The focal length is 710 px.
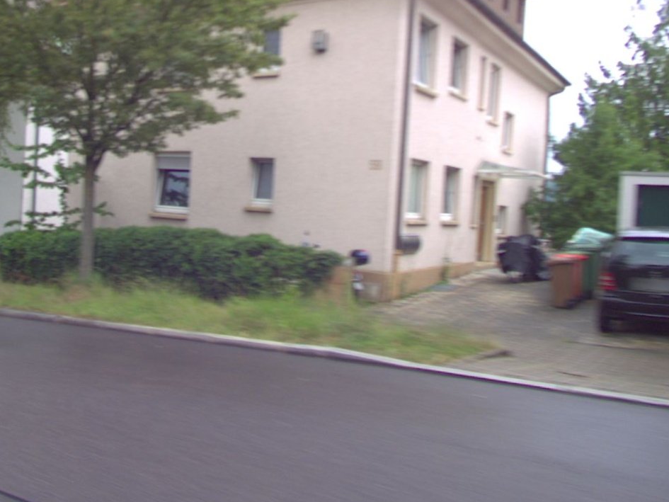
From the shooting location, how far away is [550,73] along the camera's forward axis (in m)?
23.9

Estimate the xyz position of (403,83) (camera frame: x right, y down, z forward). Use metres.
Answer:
(1.36, -3.26, 14.32)

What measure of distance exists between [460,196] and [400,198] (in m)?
3.95

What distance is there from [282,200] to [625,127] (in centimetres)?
1272

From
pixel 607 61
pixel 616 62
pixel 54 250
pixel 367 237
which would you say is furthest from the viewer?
pixel 607 61

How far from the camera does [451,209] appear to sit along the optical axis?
18.1 metres

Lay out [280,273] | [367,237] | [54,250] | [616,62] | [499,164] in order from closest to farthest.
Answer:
1. [280,273]
2. [367,237]
3. [54,250]
4. [499,164]
5. [616,62]

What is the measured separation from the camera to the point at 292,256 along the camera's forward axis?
13.1 m

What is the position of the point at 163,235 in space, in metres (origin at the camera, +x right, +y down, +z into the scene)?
(-3.57, -0.32, 14.46)

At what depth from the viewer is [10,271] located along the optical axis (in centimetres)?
1638

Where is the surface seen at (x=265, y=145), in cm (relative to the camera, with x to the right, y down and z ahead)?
(-153, -229, 1555)

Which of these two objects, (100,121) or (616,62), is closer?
(100,121)

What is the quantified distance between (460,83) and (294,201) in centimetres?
564

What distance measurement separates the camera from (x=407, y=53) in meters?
14.4

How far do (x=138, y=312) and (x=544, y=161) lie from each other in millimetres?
19371

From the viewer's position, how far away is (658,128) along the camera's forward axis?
31.3m

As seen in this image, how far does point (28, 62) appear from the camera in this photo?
9.88 metres

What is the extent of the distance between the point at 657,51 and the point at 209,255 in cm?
2395

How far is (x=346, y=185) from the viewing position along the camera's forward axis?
14650 millimetres

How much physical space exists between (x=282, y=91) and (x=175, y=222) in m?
4.13

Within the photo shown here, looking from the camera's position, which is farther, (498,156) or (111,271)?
(498,156)

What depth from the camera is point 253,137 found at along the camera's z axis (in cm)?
1569

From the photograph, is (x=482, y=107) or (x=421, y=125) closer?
(x=421, y=125)
